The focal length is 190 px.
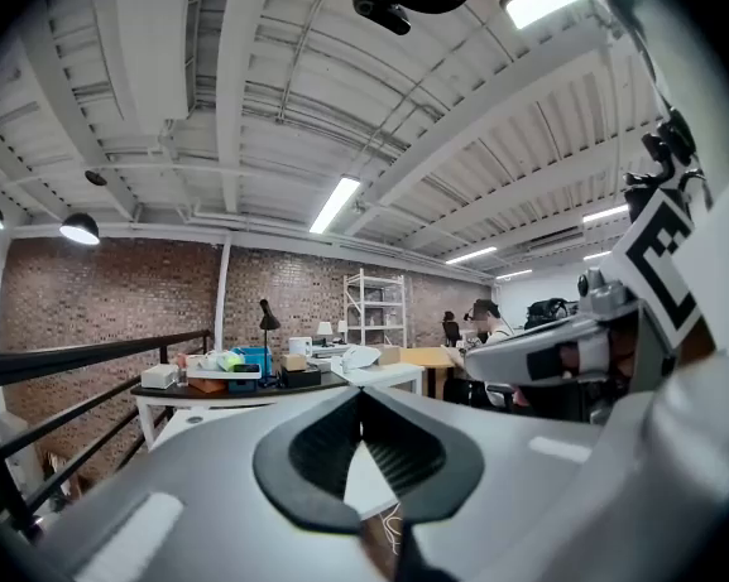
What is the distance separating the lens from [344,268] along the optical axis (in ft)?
12.145

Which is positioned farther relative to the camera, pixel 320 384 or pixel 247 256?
pixel 247 256

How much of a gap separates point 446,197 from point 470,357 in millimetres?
3237

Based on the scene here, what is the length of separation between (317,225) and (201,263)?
1.994 meters

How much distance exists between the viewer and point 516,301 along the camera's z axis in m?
4.770

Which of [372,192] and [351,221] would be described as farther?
[351,221]

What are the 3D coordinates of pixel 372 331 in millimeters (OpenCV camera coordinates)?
(154, 802, 3730)

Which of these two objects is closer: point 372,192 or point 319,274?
point 372,192

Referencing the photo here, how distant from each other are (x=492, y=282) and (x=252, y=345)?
21.594ft

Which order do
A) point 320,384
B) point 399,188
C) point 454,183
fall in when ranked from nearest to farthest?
point 320,384 → point 399,188 → point 454,183

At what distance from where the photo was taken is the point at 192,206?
2.052m

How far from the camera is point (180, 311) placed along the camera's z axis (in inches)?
84.44

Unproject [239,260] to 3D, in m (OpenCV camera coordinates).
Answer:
(-2.020, -0.501, 2.725)

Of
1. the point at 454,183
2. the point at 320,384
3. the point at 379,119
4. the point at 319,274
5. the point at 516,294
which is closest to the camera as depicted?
the point at 320,384

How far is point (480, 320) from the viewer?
1.353 m

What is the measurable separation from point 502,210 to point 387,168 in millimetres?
1948

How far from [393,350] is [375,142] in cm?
211.9

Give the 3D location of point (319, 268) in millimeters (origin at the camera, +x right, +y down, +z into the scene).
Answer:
(-832, -422, 3426)

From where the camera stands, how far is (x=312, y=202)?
2.807m

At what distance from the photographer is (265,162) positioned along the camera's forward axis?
1880 mm

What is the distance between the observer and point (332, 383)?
3.380ft

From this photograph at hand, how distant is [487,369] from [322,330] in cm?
252.9

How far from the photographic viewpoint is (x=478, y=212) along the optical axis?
2.841 m
